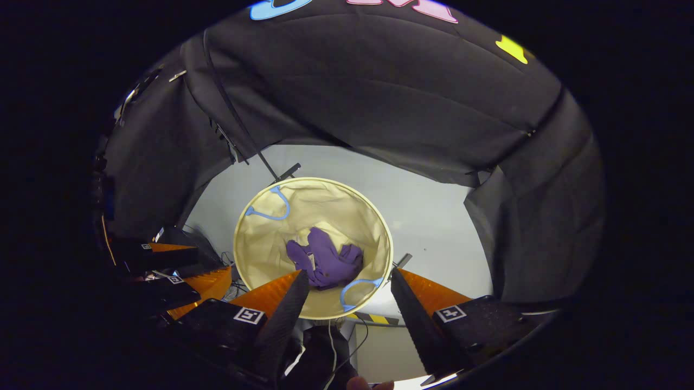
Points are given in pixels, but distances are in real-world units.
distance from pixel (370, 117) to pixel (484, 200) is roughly 83.0 cm
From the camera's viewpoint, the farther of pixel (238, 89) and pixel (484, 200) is pixel (484, 200).
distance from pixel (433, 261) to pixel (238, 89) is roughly 141.4 cm
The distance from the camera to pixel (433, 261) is 73.5 cm.
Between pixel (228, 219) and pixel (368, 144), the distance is 95.7 cm.
